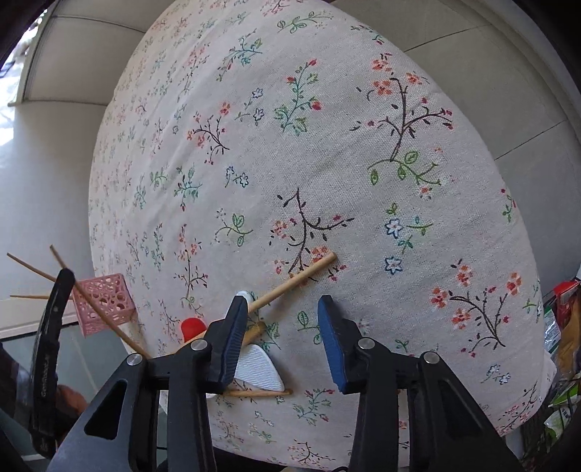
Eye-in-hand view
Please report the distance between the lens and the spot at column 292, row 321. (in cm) That's 13.9 centimeters.
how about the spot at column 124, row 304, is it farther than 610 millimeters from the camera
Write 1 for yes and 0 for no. 0
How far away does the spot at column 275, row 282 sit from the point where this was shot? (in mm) Its depth is about 142 millimeters.
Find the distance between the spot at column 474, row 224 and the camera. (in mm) Approximately 78 millimeters.
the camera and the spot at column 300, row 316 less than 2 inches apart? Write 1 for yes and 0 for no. 0
